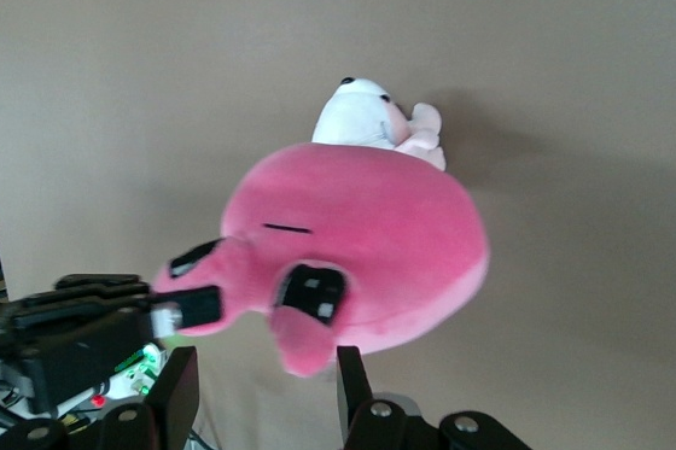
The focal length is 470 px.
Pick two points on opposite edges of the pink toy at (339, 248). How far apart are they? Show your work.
Real size ~ 16.4 cm
Edge pixels: (204, 334), (452, 178)
Size in the image = sqrt((452 - 204)**2 + (334 - 178)**2) = 293 px
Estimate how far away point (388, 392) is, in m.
0.707
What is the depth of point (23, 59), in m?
1.092
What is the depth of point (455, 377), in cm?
64.7
